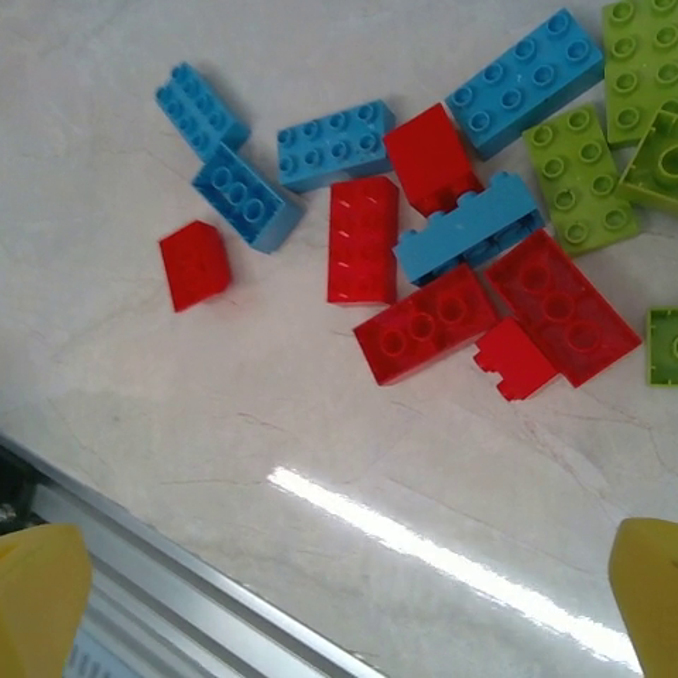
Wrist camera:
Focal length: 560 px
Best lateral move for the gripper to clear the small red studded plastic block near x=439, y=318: left.
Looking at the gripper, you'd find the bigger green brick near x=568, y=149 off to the right in this shot.
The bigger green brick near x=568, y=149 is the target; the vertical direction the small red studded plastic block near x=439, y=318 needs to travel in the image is up.
